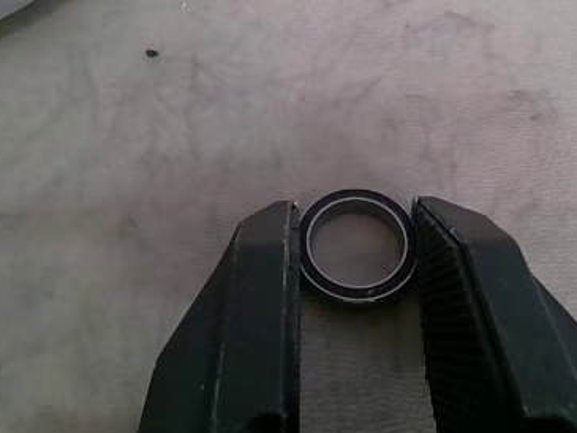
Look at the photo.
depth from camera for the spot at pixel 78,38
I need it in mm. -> The spot at pixel 78,38 sits about 131mm away.
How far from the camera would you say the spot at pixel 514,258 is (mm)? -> Approximately 75mm.
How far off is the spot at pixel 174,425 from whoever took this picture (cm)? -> Close to 6.2cm.
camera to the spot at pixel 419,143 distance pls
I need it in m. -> It's 0.116m away.
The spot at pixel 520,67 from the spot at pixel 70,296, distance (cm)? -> Around 9.6cm.
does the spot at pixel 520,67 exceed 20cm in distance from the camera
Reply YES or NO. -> NO.
